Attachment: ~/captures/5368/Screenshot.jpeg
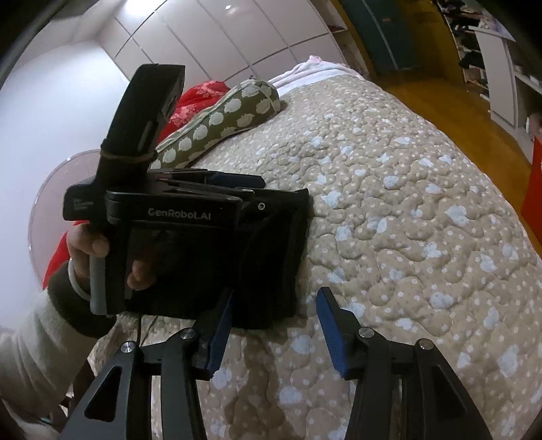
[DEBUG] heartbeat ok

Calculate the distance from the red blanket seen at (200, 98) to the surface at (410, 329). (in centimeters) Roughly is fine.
Approx. 141 cm.

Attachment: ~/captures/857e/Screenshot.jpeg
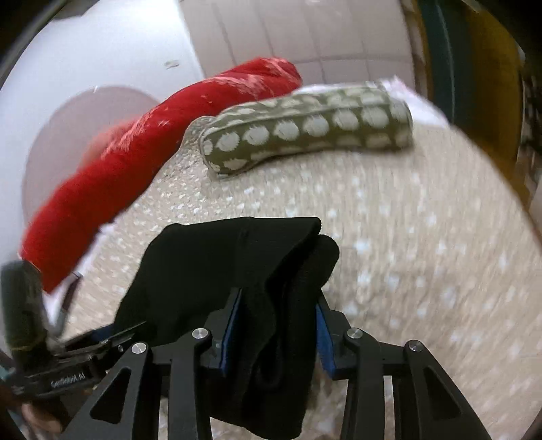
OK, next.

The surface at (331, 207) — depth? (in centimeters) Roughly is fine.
Approx. 25 cm.

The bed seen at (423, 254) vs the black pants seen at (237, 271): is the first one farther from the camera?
Yep.

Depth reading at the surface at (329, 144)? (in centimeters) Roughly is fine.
Approx. 32 cm.

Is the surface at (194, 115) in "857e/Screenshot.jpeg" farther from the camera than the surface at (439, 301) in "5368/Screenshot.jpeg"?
Yep.

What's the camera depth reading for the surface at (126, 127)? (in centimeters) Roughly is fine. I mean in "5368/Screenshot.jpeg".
Approx. 8 cm.

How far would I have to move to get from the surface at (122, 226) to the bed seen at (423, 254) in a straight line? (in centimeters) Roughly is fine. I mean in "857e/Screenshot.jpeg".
Approx. 53 cm.

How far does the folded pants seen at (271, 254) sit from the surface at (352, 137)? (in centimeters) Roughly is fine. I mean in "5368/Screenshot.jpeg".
Approx. 15 cm.

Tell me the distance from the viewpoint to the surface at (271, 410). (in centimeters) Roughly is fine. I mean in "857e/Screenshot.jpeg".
Approx. 8 cm.

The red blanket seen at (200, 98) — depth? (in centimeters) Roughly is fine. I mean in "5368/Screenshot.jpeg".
Approx. 102 cm.

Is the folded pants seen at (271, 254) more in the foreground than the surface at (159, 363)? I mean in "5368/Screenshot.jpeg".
Nope.

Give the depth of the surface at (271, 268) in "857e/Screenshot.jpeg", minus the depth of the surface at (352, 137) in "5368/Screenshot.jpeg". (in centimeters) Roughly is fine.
-7 cm.

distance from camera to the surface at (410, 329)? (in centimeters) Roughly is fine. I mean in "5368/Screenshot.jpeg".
Approx. 8 cm.

